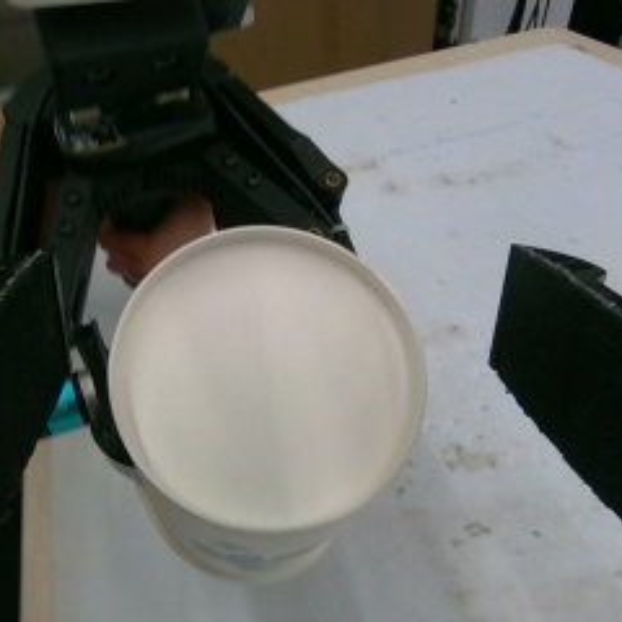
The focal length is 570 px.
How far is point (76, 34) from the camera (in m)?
0.15
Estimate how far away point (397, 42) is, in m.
1.78
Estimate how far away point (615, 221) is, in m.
0.34
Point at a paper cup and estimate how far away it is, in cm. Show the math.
Position in the image: (268, 371)
Edges: (137, 288), (369, 496)
Apparent size = sqrt((369 - 137)^2 + (496 - 288)^2) = 312 px
Physical size ≈ 4.8 cm
Depth = focal length * physical size / apparent size = 570 * 4.8 / 312 = 8.8 cm
